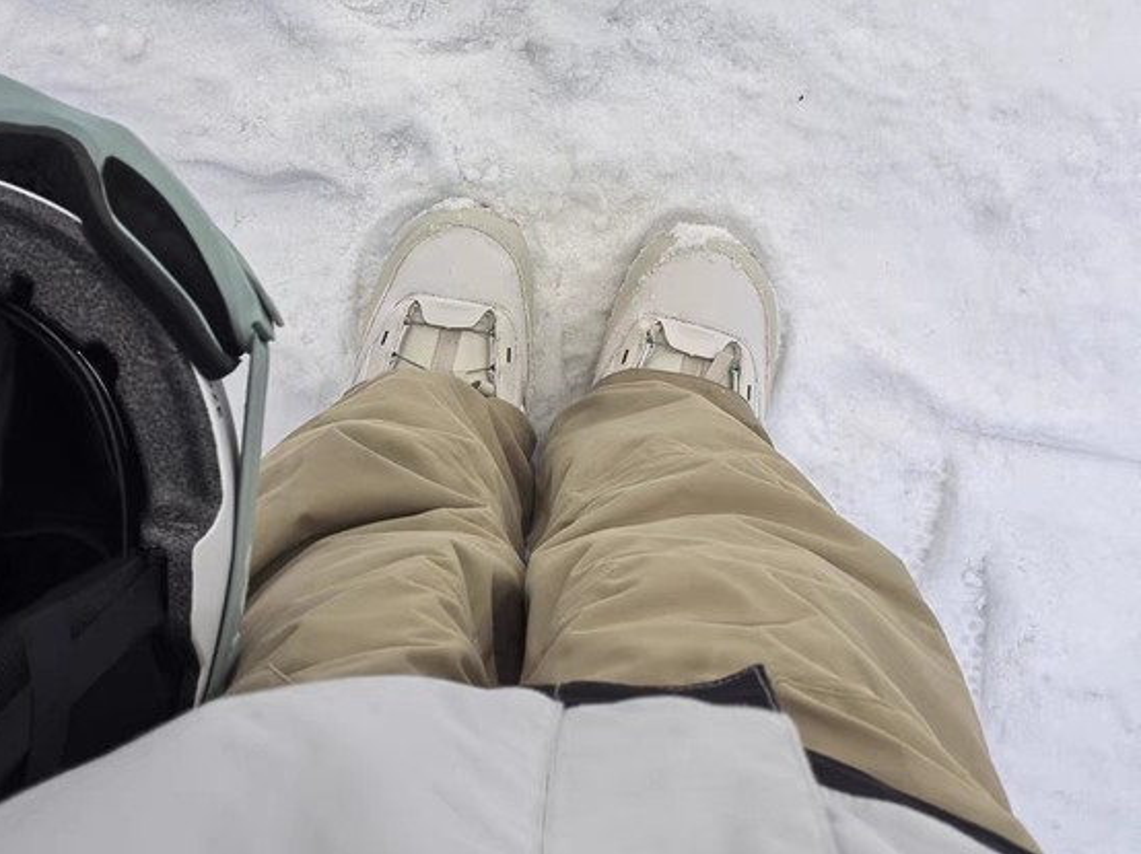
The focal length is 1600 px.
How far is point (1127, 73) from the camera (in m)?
1.112
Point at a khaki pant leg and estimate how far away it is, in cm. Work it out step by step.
Location: (742, 589)
Endpoints: (548, 445), (1030, 840)
Size in pixels = sqrt((1030 - 548)^2 + (840 - 445)^2) = 623 px
Real size: about 33.2 cm
Distance = focal length * real size / size in pixels = 1600 * 33.2 / 623 = 85.3 cm
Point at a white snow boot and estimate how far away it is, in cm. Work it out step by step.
Location: (456, 303)
Endpoints: (445, 369), (470, 202)
Size in pixels = sqrt((470 - 445)^2 + (369 - 202)^2) = 169 px
Real size: about 12.2 cm
Distance = focal length * real size / size in pixels = 1600 * 12.2 / 169 = 115.5 cm
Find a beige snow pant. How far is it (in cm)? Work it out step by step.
Location: (602, 568)
Endpoints: (262, 482), (954, 661)
Size in pixels = sqrt((954 - 262)^2 + (661 - 482)^2) = 715 px
Real size: about 39.4 cm
Distance = focal length * real size / size in pixels = 1600 * 39.4 / 715 = 88.2 cm
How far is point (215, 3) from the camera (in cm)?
111.8
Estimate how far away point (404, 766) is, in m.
0.650
